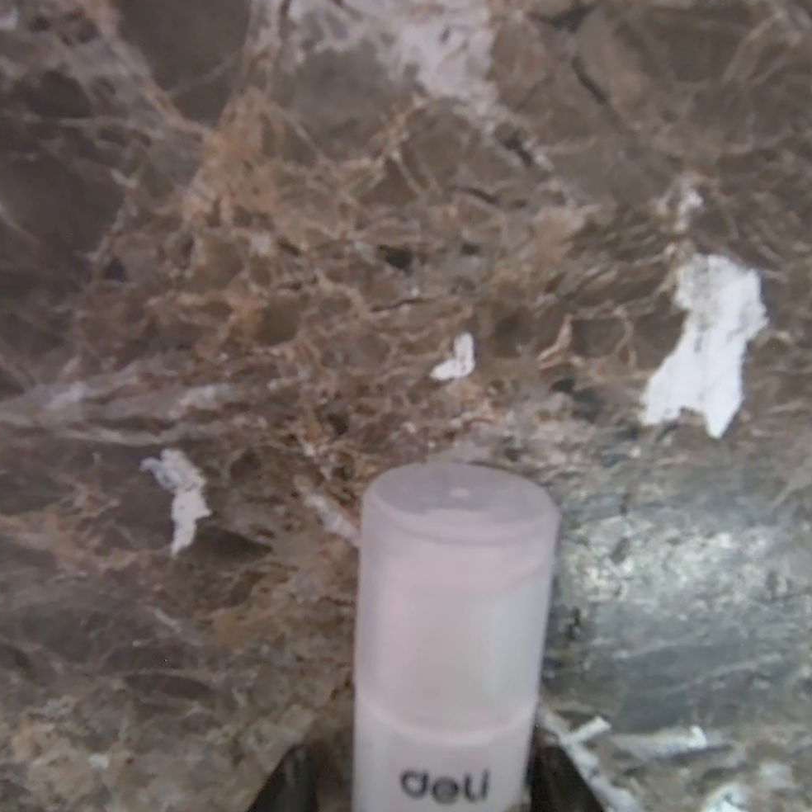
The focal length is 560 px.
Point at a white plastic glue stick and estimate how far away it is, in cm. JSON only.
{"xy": [412, 783], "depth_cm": 7.1}
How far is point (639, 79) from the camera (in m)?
0.071
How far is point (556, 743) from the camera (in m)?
0.097
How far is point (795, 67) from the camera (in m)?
0.071
